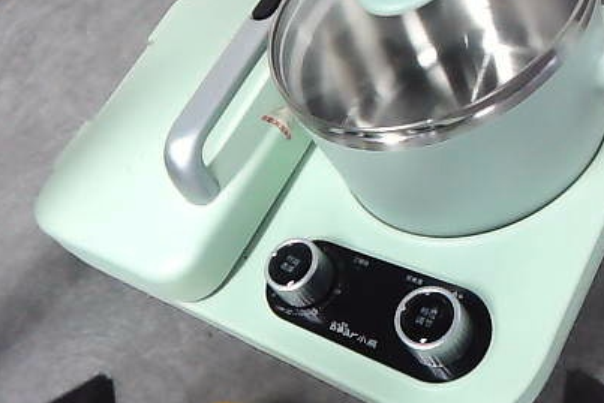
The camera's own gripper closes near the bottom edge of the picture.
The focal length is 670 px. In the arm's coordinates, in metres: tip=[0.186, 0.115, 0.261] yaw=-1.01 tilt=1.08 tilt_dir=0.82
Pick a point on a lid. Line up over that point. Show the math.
Lid: at (441, 9)
Going straight down, the gripper lands: below the image
Gap right in the image ≈ 0.012 m
Gap up in the image ≈ 0.211 m
Image right, in the arm's axes = (cos(yaw), sin(yaw)) = (cos(-1.01), sin(-1.01)) = (0.532, -0.847)
Image up, in the arm's axes = (-sin(yaw), cos(yaw)) = (0.847, 0.532)
Move = gap right × image right + gap up × image up = 0.012 × (0.532, -0.847) + 0.211 × (0.847, 0.532) = (0.185, 0.102) m
Target = tip + move = (0.186, 0.115) + (0.185, 0.102) = (0.371, 0.217) m
Length of the move = √(0.185² + 0.102²) = 0.211 m
Lined up to begin with (within 0.02 m)? 0.211 ≥ 0.02, so no
